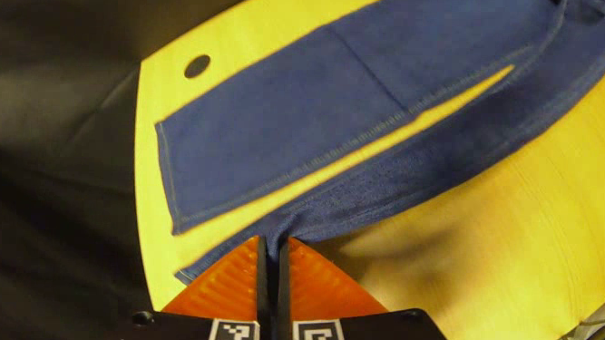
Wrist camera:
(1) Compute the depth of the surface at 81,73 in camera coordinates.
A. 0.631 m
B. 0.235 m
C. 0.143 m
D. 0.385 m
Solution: D
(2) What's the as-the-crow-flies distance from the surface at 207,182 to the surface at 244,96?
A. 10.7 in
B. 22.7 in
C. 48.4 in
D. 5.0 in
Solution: D
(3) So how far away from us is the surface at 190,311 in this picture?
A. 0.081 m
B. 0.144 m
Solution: A
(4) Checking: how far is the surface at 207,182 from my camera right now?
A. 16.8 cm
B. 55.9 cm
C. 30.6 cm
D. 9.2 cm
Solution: C
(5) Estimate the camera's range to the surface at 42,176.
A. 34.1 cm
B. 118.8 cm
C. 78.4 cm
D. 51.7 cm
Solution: D
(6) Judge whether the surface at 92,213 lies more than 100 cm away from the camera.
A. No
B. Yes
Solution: A
